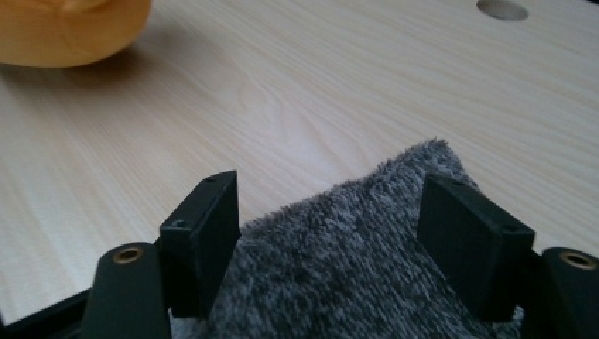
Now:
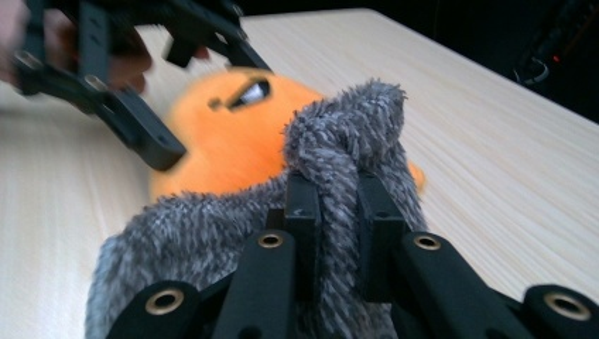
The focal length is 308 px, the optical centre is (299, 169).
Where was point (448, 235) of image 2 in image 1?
[269, 54]
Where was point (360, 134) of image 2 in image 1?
out of view
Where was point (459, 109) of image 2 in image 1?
out of view
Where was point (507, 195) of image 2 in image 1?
[334, 19]
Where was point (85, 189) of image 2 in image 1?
out of view
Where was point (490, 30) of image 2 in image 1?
out of view
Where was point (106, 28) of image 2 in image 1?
out of view
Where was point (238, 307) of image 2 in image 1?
on the gripper
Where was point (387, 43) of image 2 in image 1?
out of view
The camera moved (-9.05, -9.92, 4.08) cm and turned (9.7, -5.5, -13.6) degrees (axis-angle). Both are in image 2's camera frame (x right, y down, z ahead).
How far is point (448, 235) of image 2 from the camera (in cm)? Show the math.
In image 1: (269, 54)
Lens distortion: small
With the camera's turn undone = (269, 54) rotated by (-9.7, 5.5, 13.6) degrees = (320, 110)
Disparity in x = 320 - 448 = -128 px
Pixels from centre = 320 - 299 = 21 px
Depth = (focal length × move right - pixels from centre × move ahead) / disparity = (308 × (-9.05) - 21 × 4.08) / (-128) = (-2787.4 - 85.68) / (-128) = -2873.08 / (-128) = 22.4 cm
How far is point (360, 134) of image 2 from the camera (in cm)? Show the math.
In image 1: out of view, so can't triangulate
Estimated depth ≈ 9.3 cm
